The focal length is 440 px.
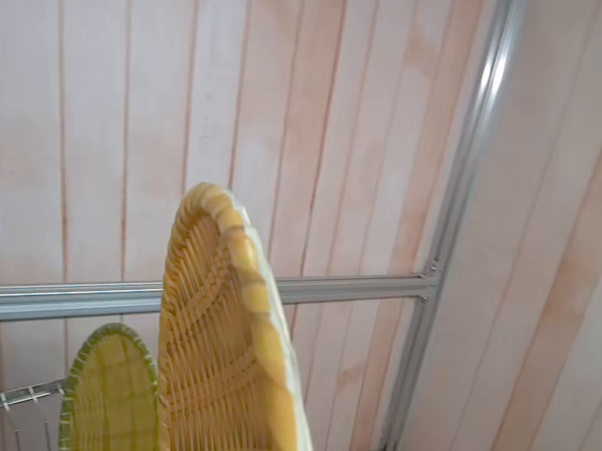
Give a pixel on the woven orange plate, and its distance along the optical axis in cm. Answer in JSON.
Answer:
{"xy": [228, 431], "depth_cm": 14.6}

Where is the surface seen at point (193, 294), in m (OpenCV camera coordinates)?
(-0.041, 0.026, 0.170)

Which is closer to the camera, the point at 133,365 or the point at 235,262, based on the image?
the point at 235,262

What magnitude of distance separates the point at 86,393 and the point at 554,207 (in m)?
0.68

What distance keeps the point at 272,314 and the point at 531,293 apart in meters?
0.73

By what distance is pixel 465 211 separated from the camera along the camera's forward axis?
81.6 cm

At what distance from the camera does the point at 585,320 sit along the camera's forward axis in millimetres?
633

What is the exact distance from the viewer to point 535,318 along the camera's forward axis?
27.37 inches

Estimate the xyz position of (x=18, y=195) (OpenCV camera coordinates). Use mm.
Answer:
(-320, -28, 521)

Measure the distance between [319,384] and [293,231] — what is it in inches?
11.42

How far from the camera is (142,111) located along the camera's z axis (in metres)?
0.57

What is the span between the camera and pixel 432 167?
0.81m

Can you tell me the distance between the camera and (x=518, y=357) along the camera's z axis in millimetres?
713

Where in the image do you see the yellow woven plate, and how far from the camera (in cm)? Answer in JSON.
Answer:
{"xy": [109, 444], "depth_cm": 37.0}

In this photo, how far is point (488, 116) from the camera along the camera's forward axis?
781mm

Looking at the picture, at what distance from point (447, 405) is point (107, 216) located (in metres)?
0.67

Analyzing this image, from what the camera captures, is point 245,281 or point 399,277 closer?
point 245,281

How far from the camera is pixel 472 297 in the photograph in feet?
2.59

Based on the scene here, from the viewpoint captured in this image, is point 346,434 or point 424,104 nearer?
point 424,104
